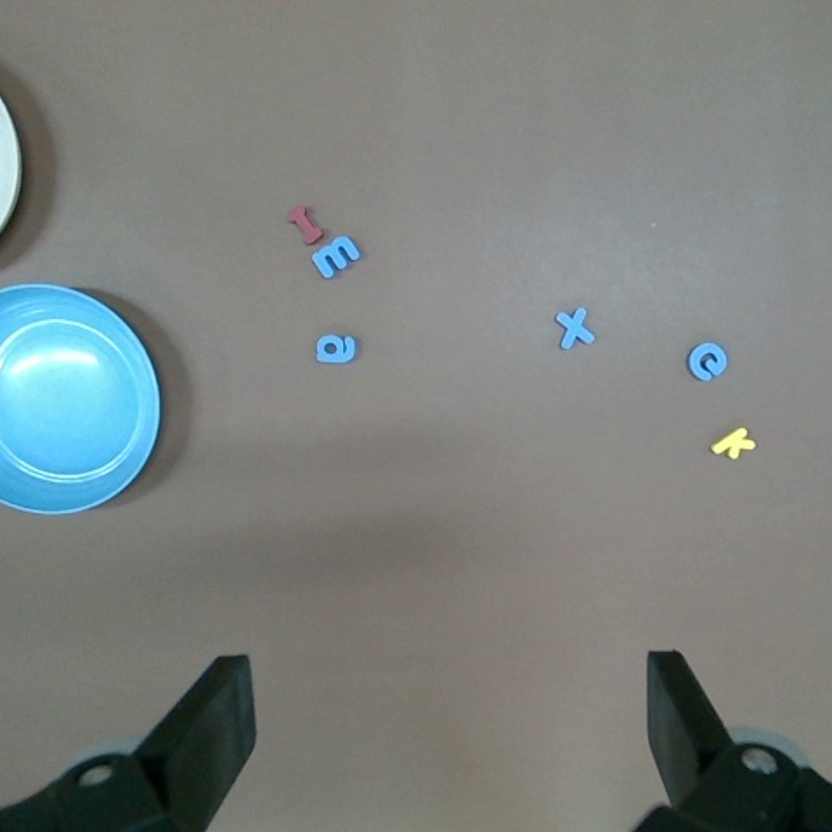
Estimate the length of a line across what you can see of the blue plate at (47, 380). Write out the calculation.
Physical size ≈ 19.4 cm
Edges: (48, 286), (48, 512)
Size in the image = 512 - 286 = 226 px
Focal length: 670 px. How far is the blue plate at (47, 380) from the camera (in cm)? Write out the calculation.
Depth = focal length × physical size / size in the image = 670 × 19.4 / 226 = 57.5 cm
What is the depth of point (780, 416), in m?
0.59
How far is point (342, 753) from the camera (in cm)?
63.1
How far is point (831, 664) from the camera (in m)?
0.62
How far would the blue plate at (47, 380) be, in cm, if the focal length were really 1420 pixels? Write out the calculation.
Depth = focal length × physical size / size in the image = 1420 × 19.4 / 226 = 121.9 cm
